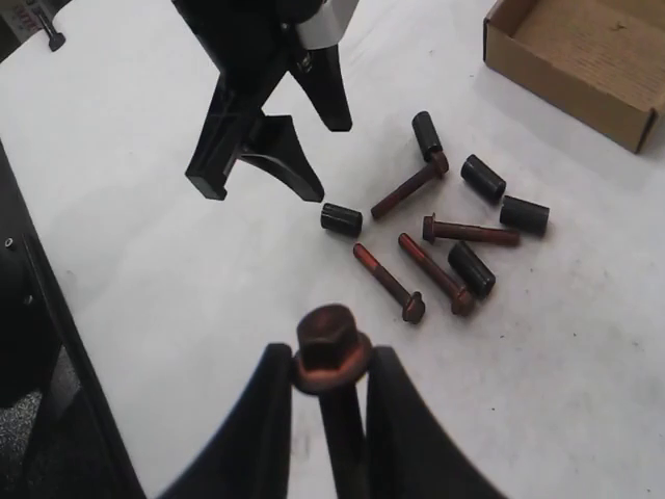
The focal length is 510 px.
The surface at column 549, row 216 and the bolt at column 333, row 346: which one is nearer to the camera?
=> The bolt at column 333, row 346
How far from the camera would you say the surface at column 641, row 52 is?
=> About 43.5 centimeters
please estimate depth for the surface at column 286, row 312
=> About 39.8 centimeters
